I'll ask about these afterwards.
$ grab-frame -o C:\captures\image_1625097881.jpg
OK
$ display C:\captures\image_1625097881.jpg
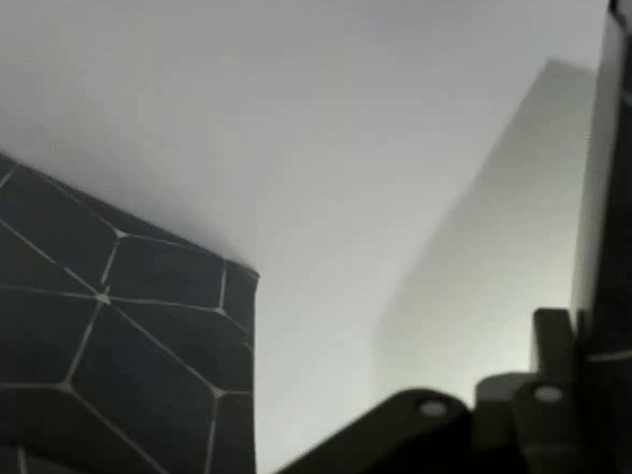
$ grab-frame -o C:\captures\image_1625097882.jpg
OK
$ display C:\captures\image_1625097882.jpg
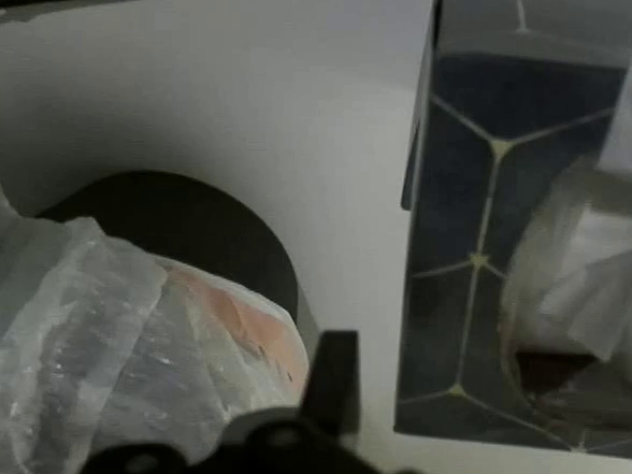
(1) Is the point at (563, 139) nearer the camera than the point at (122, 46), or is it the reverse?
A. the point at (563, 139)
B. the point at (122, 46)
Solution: A. the point at (563, 139)
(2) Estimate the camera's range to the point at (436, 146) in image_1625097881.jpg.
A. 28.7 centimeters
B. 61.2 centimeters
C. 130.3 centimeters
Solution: A. 28.7 centimeters
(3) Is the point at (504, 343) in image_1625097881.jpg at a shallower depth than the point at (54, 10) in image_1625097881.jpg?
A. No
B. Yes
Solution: A. No
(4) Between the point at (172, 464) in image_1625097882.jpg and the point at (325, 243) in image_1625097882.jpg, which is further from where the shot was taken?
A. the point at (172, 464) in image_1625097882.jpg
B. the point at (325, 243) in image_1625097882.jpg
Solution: B. the point at (325, 243) in image_1625097882.jpg
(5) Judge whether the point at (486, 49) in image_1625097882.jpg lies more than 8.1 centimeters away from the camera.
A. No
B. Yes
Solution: B. Yes
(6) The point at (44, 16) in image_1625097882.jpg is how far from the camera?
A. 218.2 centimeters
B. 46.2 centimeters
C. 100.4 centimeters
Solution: B. 46.2 centimeters
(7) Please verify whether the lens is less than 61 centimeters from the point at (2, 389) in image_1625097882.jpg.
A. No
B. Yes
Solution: B. Yes
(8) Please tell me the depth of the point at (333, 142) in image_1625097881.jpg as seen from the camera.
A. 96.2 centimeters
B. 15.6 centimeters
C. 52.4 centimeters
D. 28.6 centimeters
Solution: D. 28.6 centimeters
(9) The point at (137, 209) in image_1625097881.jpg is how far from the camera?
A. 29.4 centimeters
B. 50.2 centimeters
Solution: A. 29.4 centimeters
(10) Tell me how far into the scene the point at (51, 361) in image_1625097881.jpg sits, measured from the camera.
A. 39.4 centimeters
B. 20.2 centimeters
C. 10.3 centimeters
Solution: B. 20.2 centimeters
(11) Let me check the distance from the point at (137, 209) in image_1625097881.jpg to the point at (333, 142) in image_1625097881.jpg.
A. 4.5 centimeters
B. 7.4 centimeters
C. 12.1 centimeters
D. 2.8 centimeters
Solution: B. 7.4 centimeters
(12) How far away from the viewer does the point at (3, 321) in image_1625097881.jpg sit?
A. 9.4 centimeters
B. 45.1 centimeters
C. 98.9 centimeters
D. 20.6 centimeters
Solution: D. 20.6 centimeters
